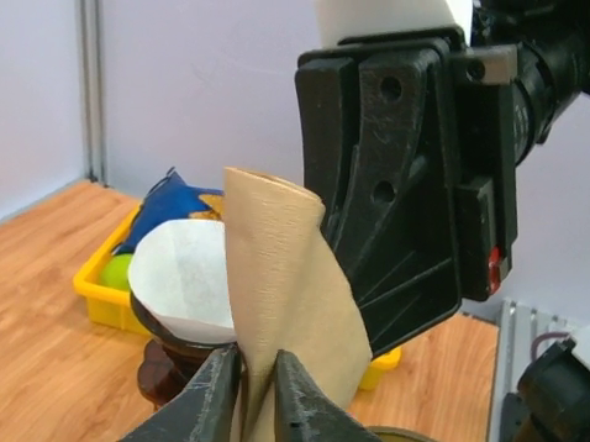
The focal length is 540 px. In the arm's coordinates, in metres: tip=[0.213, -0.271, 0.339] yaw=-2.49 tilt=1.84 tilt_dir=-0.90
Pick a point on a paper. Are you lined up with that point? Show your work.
Paper: pixel (285, 280)
Spot straight below the gripper: (251, 361)
Gap right in the image ≈ 0.006 m
Gap up in the image ≈ -0.006 m (measured parallel to the ground, though from here the point appears above the landing spot)
Image right, in the arm's axes = (cos(yaw), sin(yaw)) = (cos(-2.49), sin(-2.49)) = (-0.795, -0.606)
Image up, in the arm's axes = (-sin(yaw), cos(yaw)) = (0.606, -0.795)
Move = gap right × image right + gap up × image up = 0.006 × (-0.795, -0.606) + (-0.006) × (0.606, -0.795) = (-0.008, 0.001) m
New position = tip + move = (0.213, -0.271) + (-0.008, 0.001) = (0.205, -0.270) m
Distance to move = √((-0.008)² + 0.001²) = 0.008 m
Lined up (within 0.02 m)? 0.008 < 0.02, so yes
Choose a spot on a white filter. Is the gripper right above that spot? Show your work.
White filter: pixel (183, 275)
Spot straight below the gripper: (251, 361)
Gap right in the image ≈ -0.036 m
Gap up in the image ≈ 0.177 m
Image right, in the arm's axes = (cos(yaw), sin(yaw)) = (cos(-2.49), sin(-2.49)) = (-0.795, -0.606)
Image up, in the arm's axes = (-sin(yaw), cos(yaw)) = (0.606, -0.795)
Move = gap right × image right + gap up × image up = -0.036 × (-0.795, -0.606) + 0.177 × (0.606, -0.795) = (0.136, -0.119) m
New position = tip + move = (0.213, -0.271) + (0.136, -0.119) = (0.349, -0.390) m
Distance to move = √(0.136² + (-0.119)²) = 0.181 m
Lined up (within 0.02 m)? 0.181 ≥ 0.02, so no
